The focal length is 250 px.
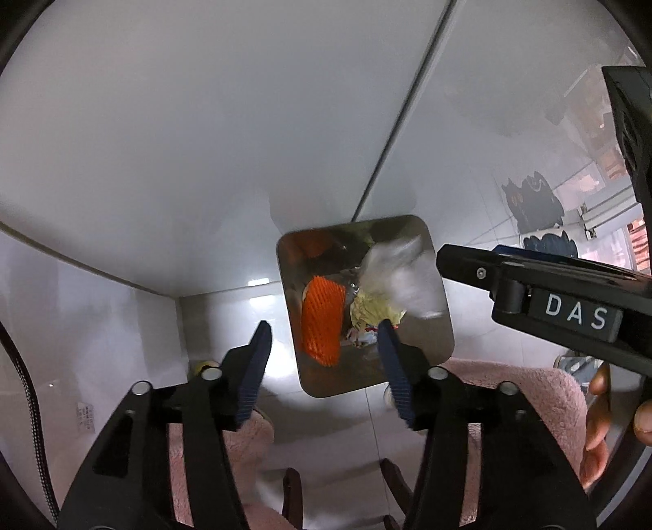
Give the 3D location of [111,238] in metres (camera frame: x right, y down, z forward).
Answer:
(-0.228, -0.026, 0.193)

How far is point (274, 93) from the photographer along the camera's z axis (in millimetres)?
106

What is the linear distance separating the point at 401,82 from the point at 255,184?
5.17 inches

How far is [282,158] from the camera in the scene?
163mm

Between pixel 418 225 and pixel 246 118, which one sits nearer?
pixel 246 118

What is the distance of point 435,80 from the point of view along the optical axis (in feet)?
0.35

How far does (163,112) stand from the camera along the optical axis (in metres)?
0.09

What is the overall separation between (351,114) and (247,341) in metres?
0.56

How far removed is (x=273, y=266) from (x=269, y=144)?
1.019ft

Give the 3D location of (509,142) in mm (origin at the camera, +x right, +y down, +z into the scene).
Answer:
(170, -112, 167)

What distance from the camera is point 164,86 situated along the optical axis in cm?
7.8

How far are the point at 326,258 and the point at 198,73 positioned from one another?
0.768 feet

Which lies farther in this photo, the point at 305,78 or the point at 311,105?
the point at 311,105

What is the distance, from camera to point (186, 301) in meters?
0.57

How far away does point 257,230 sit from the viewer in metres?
0.28

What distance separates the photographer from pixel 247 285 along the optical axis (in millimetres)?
560

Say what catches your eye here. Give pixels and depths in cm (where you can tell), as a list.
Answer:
- pale floor [227,310]: 58.2 cm
- bin [442,342]: 27.9 cm
- orange foam net [322,322]

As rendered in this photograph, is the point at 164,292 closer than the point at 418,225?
No
